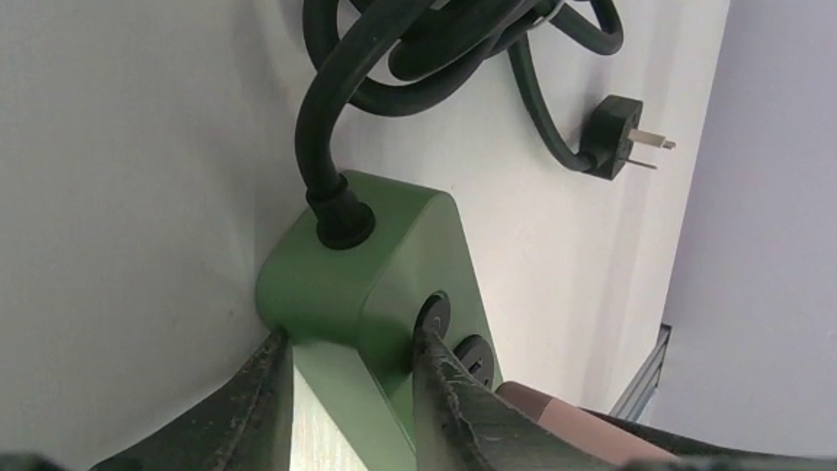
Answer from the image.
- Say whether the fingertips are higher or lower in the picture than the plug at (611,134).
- Lower.
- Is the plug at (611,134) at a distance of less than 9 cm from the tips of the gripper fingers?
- No.
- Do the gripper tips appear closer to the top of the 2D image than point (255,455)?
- Yes.
